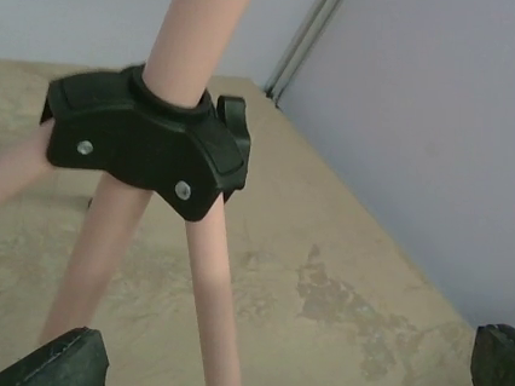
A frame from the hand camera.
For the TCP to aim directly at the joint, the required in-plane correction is 3 centimeters to the left and 2 centimeters up.
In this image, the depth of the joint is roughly 14 centimeters.
